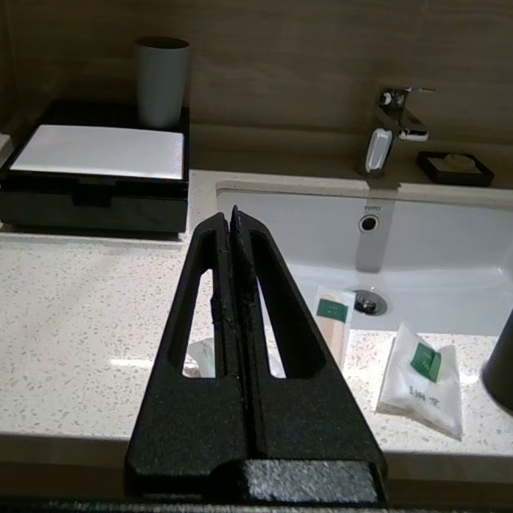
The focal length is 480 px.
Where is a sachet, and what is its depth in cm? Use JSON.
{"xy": [421, 381], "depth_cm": 38.8}
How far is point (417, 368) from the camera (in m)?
0.39
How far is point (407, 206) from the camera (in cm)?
70.9
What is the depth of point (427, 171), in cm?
74.6
